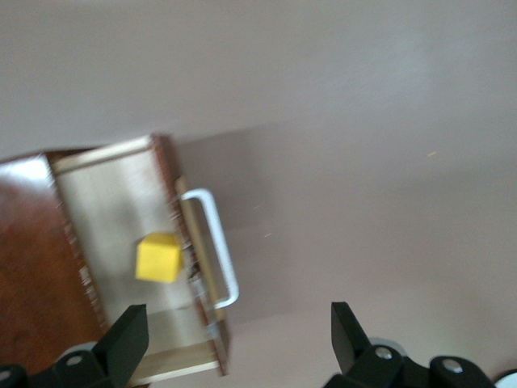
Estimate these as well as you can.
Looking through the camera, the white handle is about 419 mm away.
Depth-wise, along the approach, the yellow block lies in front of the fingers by 239 mm.
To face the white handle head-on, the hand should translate 65 mm left and 31 mm up.
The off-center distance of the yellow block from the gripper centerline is 119 mm left.
